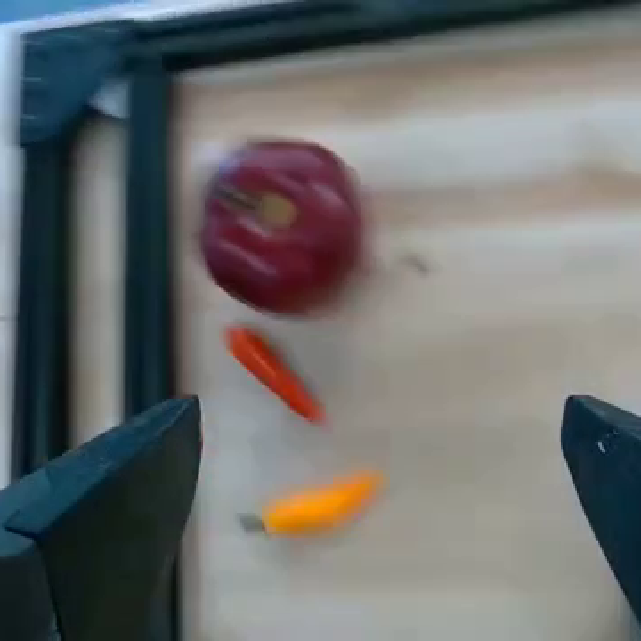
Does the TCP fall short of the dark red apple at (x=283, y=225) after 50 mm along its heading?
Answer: Yes
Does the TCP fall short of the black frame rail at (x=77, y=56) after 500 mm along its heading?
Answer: No
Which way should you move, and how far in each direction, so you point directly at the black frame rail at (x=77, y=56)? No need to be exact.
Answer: 138 mm left / 84 mm up
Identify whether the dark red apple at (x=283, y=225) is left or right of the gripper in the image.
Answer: Left
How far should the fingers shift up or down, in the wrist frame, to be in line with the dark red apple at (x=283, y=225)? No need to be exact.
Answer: 19 mm up
